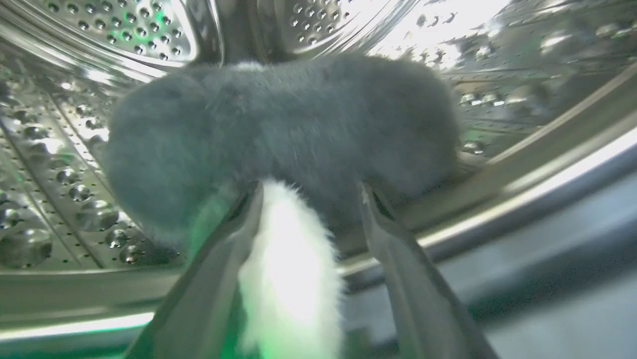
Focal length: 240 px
distance camera to point [276, 58]:
13.7 in
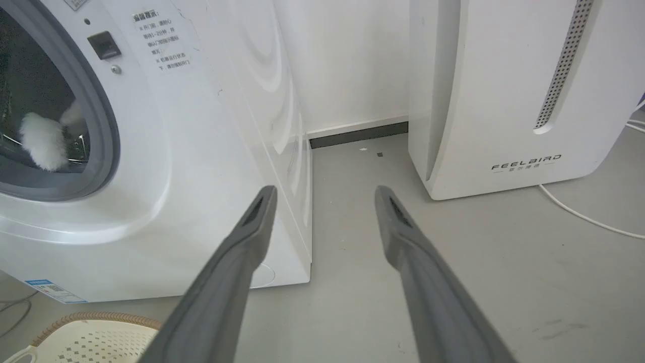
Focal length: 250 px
distance camera to the washing machine near [201, 150]:
11.2 in
